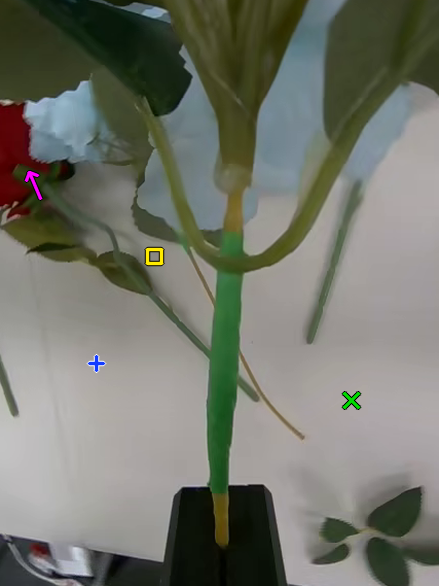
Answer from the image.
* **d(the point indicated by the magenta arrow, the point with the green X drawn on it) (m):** 0.304
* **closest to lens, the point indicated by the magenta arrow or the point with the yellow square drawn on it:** point indicated by the magenta arrow
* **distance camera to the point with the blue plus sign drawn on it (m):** 0.384
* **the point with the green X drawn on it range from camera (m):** 0.326
